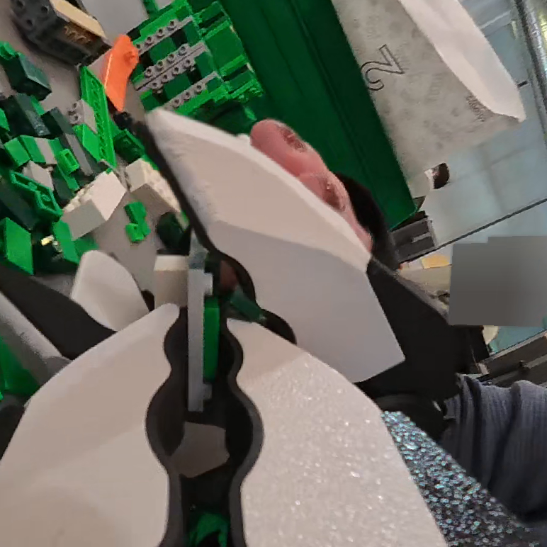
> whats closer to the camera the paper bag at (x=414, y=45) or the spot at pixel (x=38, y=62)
the spot at pixel (x=38, y=62)
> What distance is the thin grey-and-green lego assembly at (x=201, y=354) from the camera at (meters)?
0.118 m
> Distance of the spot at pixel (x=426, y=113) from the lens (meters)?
0.539 m
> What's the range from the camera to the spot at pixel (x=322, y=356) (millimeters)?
146 mm
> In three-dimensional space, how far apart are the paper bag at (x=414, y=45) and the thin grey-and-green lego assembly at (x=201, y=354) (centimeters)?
45.3 cm
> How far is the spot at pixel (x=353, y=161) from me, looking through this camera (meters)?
0.587 m
